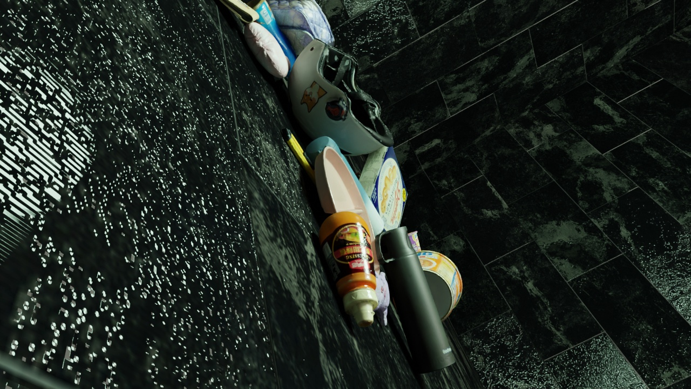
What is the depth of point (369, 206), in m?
0.918
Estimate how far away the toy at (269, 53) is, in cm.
98.7
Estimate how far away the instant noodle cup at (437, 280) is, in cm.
103.3
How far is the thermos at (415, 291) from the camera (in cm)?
85.0
